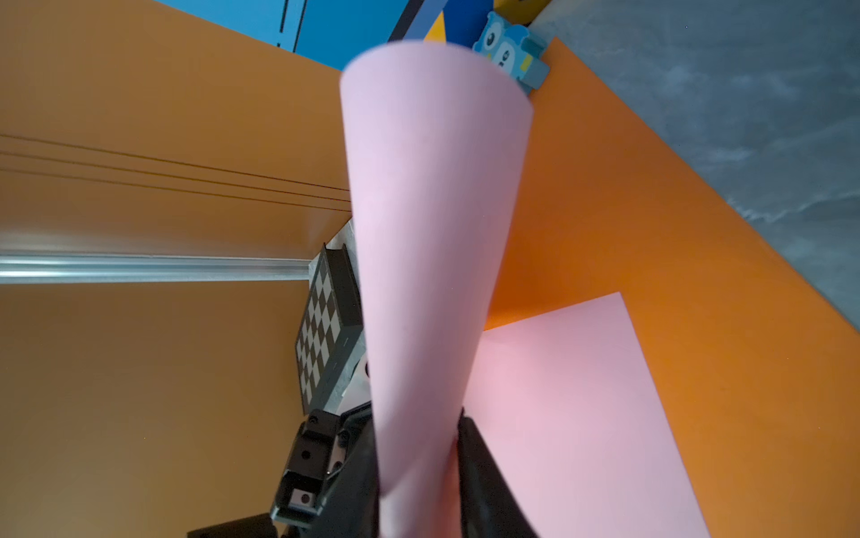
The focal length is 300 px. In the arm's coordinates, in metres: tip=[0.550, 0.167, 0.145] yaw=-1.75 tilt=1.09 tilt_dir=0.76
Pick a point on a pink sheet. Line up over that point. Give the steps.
Pink sheet: pixel (562, 400)
Spot straight below the gripper: (622, 376)
Gap right in the picture ≈ -0.037 m
Gap up in the picture ≈ -0.022 m
Picture right, in the arm's axes = (cos(yaw), sin(yaw)) = (cos(-1.75), sin(-1.75)) = (-0.178, -0.984)
Picture up, in the arm's axes = (-sin(yaw), cos(yaw)) = (0.984, -0.178)
Move = gap right × picture right + gap up × picture up = -0.037 × (-0.178, -0.984) + (-0.022) × (0.984, -0.178) = (-0.015, 0.040) m
Target = tip + move = (0.550, 0.167) + (-0.015, 0.040) = (0.535, 0.207) m
Length of the move = √((-0.015)² + 0.040²) = 0.043 m
Lined up before the move (within 0.02 m)? 0.043 ≥ 0.02, so no
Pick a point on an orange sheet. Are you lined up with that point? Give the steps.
Orange sheet: pixel (750, 348)
Spot straight below the gripper: (622, 376)
Gap right in the picture ≈ 0.049 m
Gap up in the picture ≈ 0.021 m
Picture right, in the arm's axes = (cos(yaw), sin(yaw)) = (cos(-1.75), sin(-1.75)) = (-0.178, -0.984)
Picture up, in the arm's axes = (-sin(yaw), cos(yaw)) = (0.984, -0.178)
Move = gap right × picture right + gap up × picture up = 0.049 × (-0.178, -0.984) + 0.021 × (0.984, -0.178) = (0.012, -0.052) m
Target = tip + move = (0.550, 0.167) + (0.012, -0.052) = (0.562, 0.115) m
Length of the move = √(0.012² + (-0.052)²) = 0.053 m
Lined up (within 0.02 m)? 0.053 ≥ 0.02, so no
